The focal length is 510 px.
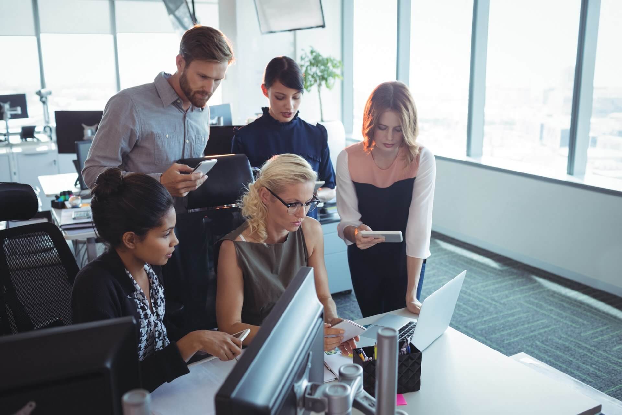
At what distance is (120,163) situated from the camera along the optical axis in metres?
2.04

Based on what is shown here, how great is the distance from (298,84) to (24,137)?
5.58 m

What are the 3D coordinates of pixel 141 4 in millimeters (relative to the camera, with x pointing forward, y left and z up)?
(8055, 2676, 3204)

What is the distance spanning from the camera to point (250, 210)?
1.88 m

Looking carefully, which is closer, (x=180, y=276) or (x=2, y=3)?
(x=180, y=276)

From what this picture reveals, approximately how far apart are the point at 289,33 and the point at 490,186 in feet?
13.1

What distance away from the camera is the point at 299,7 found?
6129 millimetres

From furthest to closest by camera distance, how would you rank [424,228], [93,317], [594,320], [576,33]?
[576,33], [594,320], [424,228], [93,317]

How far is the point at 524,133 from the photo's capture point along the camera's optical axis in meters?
4.59

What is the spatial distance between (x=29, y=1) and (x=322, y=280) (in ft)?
24.7

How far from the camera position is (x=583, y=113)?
396cm

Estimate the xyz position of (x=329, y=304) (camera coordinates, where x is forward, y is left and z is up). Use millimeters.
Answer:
(1842, -66, -351)

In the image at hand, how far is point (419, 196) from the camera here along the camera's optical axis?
1.99m

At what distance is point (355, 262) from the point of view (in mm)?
2131

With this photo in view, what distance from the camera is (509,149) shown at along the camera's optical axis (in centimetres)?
477

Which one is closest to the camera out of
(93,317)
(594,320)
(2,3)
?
(93,317)

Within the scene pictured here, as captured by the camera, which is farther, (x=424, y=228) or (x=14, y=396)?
(x=424, y=228)

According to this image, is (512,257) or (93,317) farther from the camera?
(512,257)

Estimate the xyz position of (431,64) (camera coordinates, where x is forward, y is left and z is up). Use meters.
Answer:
(5.74, -1.35, 1.61)

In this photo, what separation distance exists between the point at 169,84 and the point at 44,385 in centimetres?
169

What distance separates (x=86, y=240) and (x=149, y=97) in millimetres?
1317

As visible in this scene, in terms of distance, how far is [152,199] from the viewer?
4.83 feet

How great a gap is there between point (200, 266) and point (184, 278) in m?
0.08
